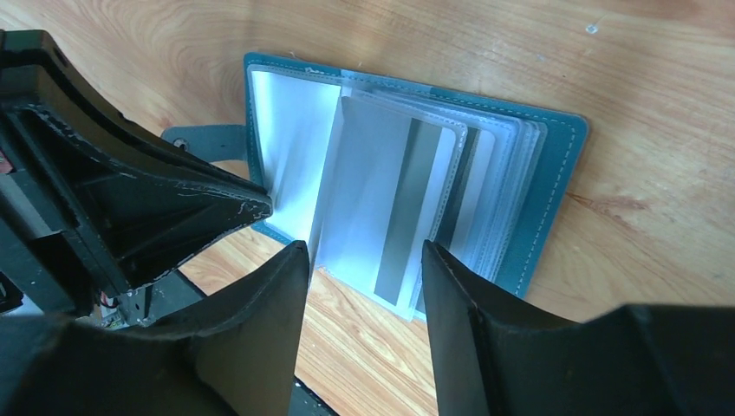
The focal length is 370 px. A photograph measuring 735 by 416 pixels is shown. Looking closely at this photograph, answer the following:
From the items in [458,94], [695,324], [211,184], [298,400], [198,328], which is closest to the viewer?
[695,324]

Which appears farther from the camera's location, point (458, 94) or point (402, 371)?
point (402, 371)

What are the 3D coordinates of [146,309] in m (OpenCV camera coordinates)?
(-0.202, 0.096, 0.342)

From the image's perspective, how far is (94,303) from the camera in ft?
0.504

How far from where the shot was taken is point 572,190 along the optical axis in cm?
13.6

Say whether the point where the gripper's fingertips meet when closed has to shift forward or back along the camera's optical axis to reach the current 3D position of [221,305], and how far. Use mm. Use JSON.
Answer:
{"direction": "back", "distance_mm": 66}

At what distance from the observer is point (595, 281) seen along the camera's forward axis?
0.140m

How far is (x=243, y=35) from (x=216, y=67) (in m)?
0.029

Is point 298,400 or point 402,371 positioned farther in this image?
point 298,400

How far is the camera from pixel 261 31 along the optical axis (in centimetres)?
19.0

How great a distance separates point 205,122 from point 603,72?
0.692 ft

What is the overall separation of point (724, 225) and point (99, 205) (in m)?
0.220

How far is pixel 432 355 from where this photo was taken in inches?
4.70

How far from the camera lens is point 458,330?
8.6 cm

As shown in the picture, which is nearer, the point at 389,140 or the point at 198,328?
the point at 198,328

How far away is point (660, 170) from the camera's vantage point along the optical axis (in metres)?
0.120

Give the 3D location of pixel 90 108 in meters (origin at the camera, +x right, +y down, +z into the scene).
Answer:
(-0.106, -0.038, 0.143)

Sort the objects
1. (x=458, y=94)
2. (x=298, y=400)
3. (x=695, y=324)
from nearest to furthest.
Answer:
1. (x=695, y=324)
2. (x=458, y=94)
3. (x=298, y=400)

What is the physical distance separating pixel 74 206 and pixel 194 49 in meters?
0.130

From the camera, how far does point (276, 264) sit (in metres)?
0.113

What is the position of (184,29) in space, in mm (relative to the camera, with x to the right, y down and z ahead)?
(-107, -106, 220)

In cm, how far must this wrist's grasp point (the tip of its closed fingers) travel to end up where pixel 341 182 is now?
3.9

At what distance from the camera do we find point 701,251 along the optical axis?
0.120 metres

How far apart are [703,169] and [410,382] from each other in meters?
0.162

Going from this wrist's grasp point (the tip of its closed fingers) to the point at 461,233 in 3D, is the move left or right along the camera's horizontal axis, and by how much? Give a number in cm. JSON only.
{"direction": "right", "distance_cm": 4.6}

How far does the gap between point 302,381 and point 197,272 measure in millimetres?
117

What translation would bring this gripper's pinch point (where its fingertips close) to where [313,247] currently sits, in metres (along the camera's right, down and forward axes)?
(-0.020, 0.003, 0.042)
